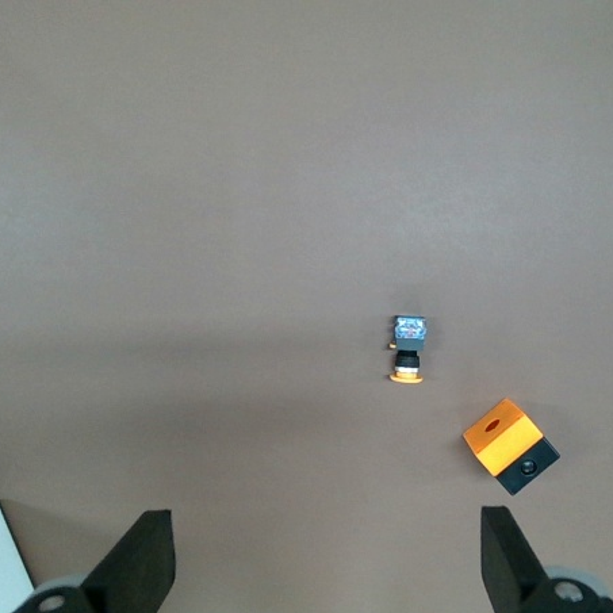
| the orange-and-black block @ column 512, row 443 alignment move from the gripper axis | Right by 178mm; down by 113mm |
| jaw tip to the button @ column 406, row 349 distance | 443mm |
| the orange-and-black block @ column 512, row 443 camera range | 569mm |
